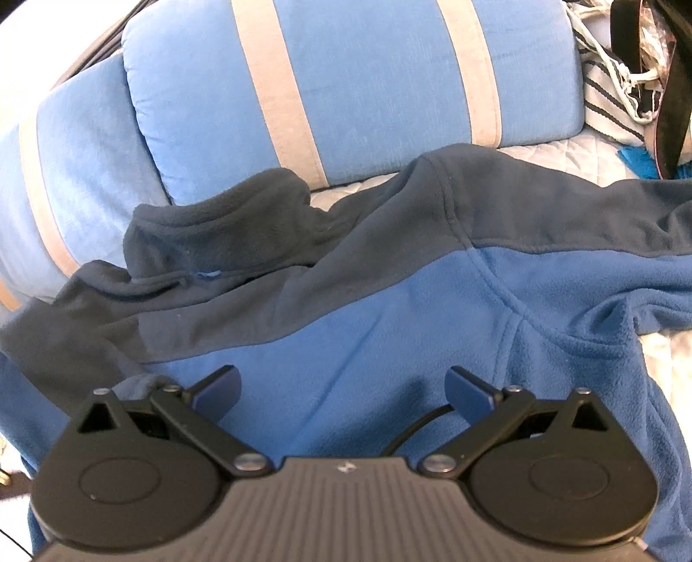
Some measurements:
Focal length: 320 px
The range from the camera to pixel (116, 496) is four centimetres.
In this image, the depth of pixel (360, 51) is roughly twenty-eight centimetres.
The estimated depth of pixel (477, 368) from the camera is eighteen centimetres.
Pixel (369, 304) appears at a camera distance of twenty-three centimetres.
